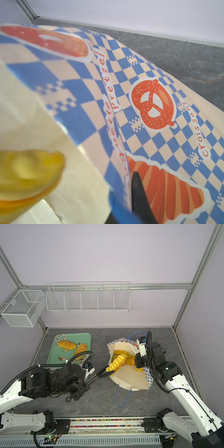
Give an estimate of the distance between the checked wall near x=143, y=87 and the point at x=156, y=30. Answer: About 0.430 meters.
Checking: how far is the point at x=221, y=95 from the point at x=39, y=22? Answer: About 0.855 meters.
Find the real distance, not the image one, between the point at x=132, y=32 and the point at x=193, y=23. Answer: About 0.227 meters.
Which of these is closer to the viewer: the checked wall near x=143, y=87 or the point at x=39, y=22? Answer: The checked wall near x=143, y=87.
